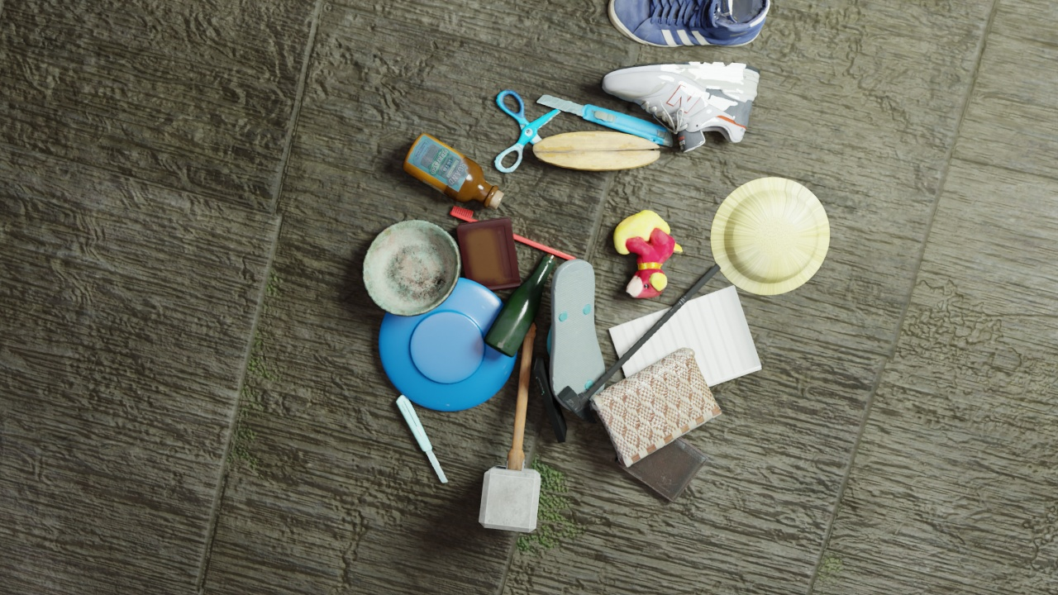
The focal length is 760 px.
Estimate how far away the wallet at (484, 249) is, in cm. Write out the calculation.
Edge pixels: (483, 220), (494, 290)
True span across the view ~ 11.3 cm
Apparent span = sqrt((494 - 483)**2 + (290 - 220)**2) = 71 px
Distance from the camera = focal length * true span / apparent span = 760 * 11.3 / 71 = 121.0 cm
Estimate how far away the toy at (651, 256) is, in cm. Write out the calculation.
Edge pixels: (647, 209), (647, 299)
True span across the view ~ 13.9 cm
Apparent span = 299 - 209 = 90 px
Distance from the camera = focal length * true span / apparent span = 760 * 13.9 / 90 = 117.4 cm
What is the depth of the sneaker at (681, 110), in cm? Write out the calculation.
Edge pixels: (602, 87), (759, 78)
True span across the view ~ 23.6 cm
Apparent span = sqrt((759 - 602)**2 + (87 - 78)**2) = 157 px
Distance from the camera = focal length * true span / apparent span = 760 * 23.6 / 157 = 114.2 cm
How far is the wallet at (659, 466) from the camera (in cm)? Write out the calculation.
Edge pixels: (631, 465), (675, 500)
True span across the view ~ 9.3 cm
Apparent span = sqrt((675 - 631)**2 + (500 - 465)**2) = 56 px
Distance from the camera = focal length * true span / apparent span = 760 * 9.3 / 56 = 126.2 cm
